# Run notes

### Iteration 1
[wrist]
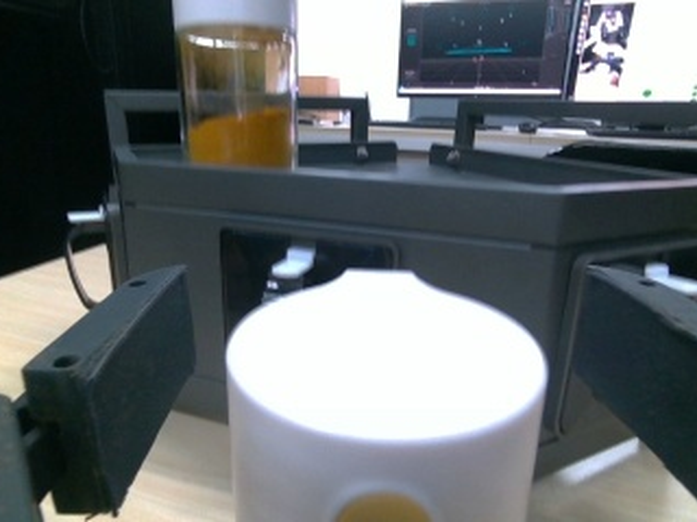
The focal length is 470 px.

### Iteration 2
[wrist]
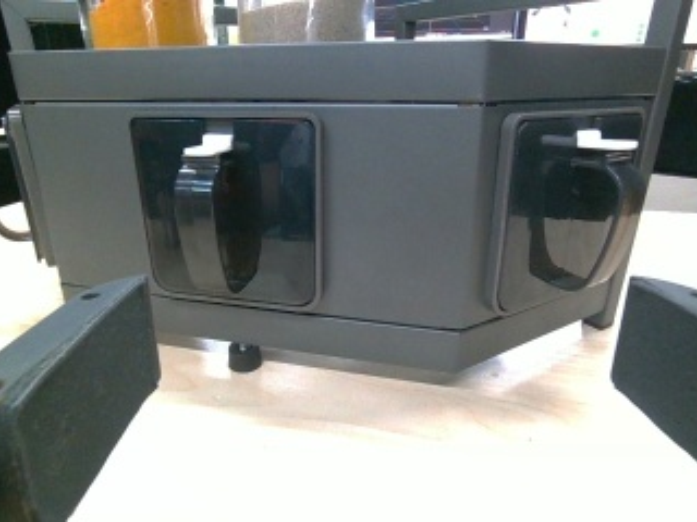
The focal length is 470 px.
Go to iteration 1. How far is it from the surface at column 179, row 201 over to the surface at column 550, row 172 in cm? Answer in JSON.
{"result_cm": 22.9}
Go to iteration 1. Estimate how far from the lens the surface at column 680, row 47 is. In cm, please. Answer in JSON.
{"result_cm": 149.0}
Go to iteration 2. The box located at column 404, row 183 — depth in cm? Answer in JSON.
{"result_cm": 17.2}
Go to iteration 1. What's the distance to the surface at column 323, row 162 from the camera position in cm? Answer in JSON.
{"result_cm": 38.2}
